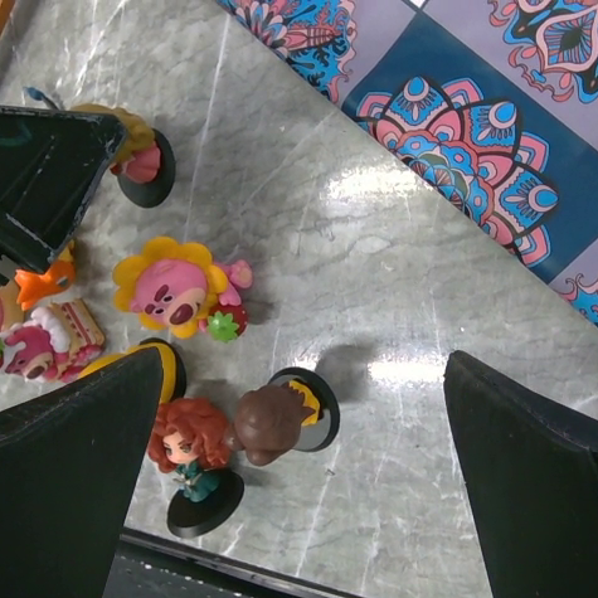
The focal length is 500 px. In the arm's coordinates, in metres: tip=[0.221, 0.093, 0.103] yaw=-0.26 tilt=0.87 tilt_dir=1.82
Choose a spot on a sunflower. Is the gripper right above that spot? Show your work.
Sunflower: at (163, 248)
Where the gripper would land: (410, 313)
Error right in the picture ≈ -0.104 m
Error up in the picture ≈ 0.030 m
Picture right, in the arm's axes = (cos(yaw), sin(yaw)) = (cos(-0.26), sin(-0.26)) = (0.966, -0.257)
Picture up, in the arm's axes = (-sin(yaw), cos(yaw)) = (0.257, 0.966)
Move = error right · picture right + error up · picture up = -0.104 · (0.966, -0.257) + 0.030 · (0.257, 0.966) = (-0.093, 0.056) m
New position = tip + move = (0.221, 0.093) + (-0.093, 0.056) = (0.128, 0.149) m
Length of the move = √((-0.093)² + 0.056²) = 0.109 m
Lined up (within 0.02 m)? 0.109 ≥ 0.02, so no
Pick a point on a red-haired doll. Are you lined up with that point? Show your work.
Red-haired doll: at (188, 447)
Where the gripper would land: (410, 313)
Error right in the picture ≈ -0.112 m
Error up in the picture ≈ -0.078 m
Picture right, in the arm's axes = (cos(yaw), sin(yaw)) = (cos(-0.26), sin(-0.26)) = (0.966, -0.257)
Picture up, in the arm's axes = (-sin(yaw), cos(yaw)) = (0.257, 0.966)
Move = error right · picture right + error up · picture up = -0.112 · (0.966, -0.257) + (-0.078) · (0.257, 0.966) = (-0.128, -0.047) m
New position = tip + move = (0.221, 0.093) + (-0.128, -0.047) = (0.093, 0.046) m
Length of the move = √((-0.128)² + (-0.047)²) = 0.136 m
Lined up (within 0.02 m)? 0.136 ≥ 0.02, so no
